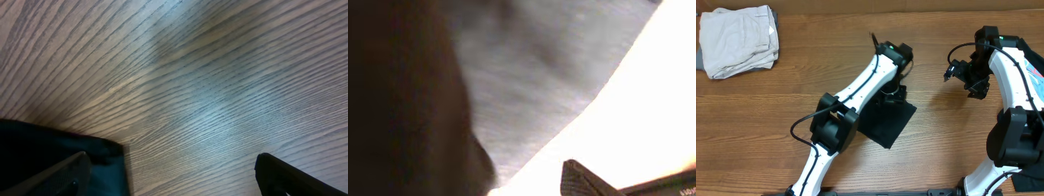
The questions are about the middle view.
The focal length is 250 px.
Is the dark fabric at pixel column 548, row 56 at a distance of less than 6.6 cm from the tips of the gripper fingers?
Nope.

